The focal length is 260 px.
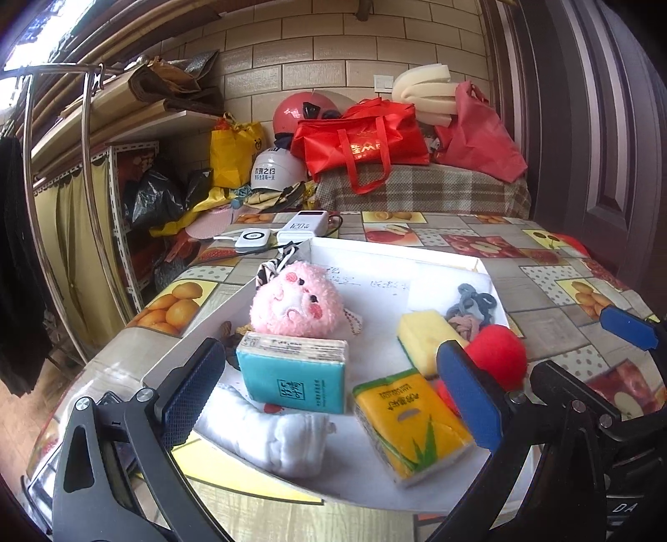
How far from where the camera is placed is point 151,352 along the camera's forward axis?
0.688 feet

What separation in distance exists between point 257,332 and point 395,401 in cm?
11.3

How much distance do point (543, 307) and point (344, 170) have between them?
0.635m

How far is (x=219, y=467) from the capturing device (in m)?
0.120

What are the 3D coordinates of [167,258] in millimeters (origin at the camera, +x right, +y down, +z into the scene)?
(-612, -53, 827)

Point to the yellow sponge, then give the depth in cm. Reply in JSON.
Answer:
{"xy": [421, 334], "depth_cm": 19.7}

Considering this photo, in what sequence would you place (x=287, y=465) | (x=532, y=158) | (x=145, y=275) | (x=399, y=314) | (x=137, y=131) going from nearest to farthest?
(x=287, y=465) < (x=399, y=314) < (x=137, y=131) < (x=532, y=158) < (x=145, y=275)

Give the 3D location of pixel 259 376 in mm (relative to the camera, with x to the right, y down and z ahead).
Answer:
(-47, 69, 158)

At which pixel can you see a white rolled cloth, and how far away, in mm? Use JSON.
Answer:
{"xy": [267, 434], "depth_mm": 106}

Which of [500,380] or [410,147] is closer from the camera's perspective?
[500,380]

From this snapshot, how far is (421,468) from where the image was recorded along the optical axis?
0.322ft

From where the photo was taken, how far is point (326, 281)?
203 mm

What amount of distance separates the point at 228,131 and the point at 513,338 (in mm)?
926

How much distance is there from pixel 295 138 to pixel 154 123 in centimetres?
47.1

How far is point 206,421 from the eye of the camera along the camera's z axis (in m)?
0.121

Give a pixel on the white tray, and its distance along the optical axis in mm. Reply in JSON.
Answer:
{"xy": [375, 250], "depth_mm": 345}

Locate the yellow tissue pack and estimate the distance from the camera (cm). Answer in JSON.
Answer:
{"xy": [410, 430], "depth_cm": 12.0}

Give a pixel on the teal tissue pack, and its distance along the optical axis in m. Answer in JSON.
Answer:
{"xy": [294, 375], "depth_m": 0.152}

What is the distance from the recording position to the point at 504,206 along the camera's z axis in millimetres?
672

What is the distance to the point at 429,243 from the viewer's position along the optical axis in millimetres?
460

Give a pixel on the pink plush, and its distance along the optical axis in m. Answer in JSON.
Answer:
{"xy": [292, 304], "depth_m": 0.188}

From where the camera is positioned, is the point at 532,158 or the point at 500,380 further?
the point at 532,158

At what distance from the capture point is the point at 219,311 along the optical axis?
0.720 ft
